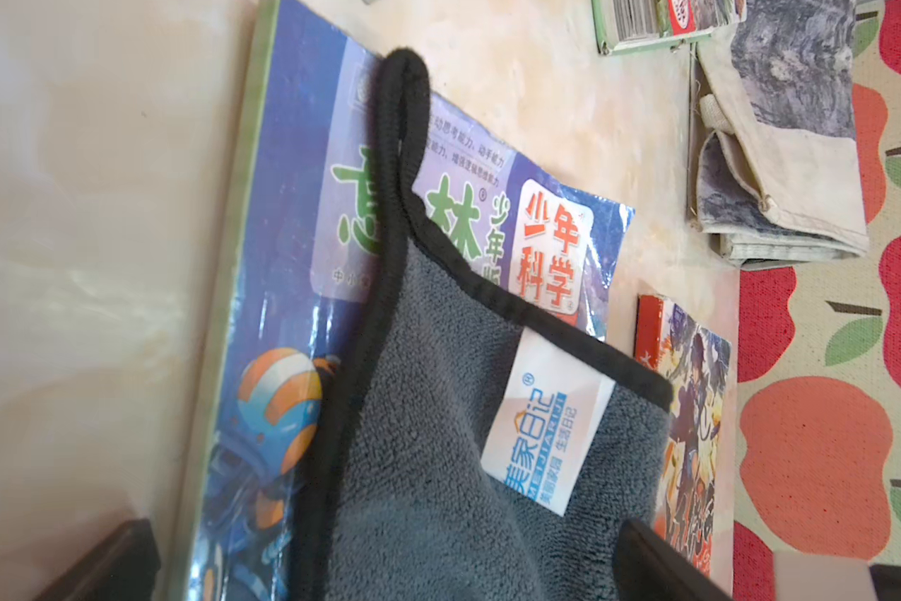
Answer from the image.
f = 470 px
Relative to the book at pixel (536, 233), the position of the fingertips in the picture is lower.
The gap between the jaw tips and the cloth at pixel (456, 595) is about 5.4cm.
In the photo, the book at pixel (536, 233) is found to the right of the gripper.
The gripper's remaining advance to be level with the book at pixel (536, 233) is 11.6cm.
